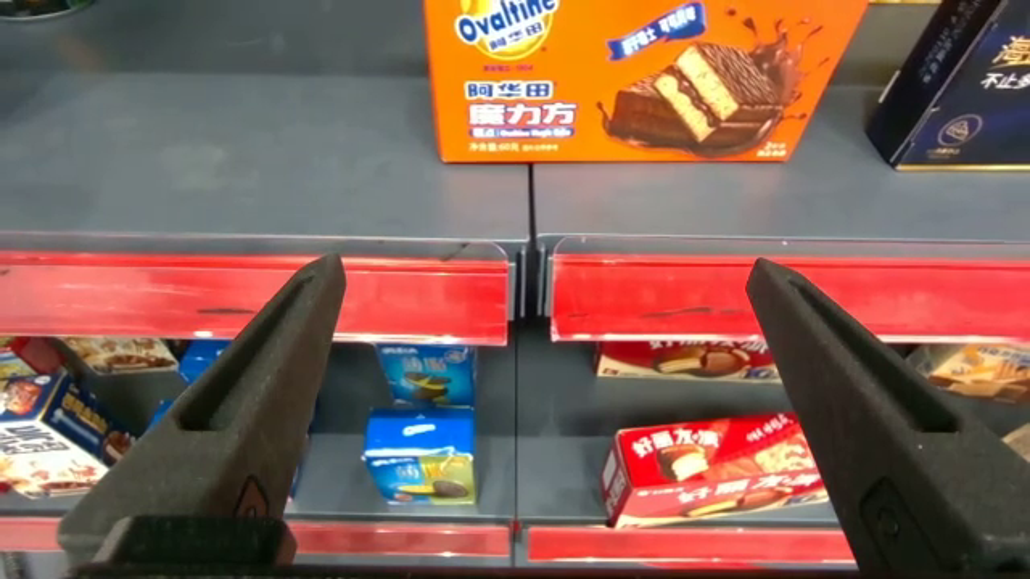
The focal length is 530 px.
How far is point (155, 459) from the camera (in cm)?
6.9
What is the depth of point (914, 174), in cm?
26.9
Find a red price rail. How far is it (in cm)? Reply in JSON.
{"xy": [76, 295], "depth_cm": 23.4}
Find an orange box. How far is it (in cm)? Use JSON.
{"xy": [576, 79], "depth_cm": 23.7}
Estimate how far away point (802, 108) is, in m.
0.248
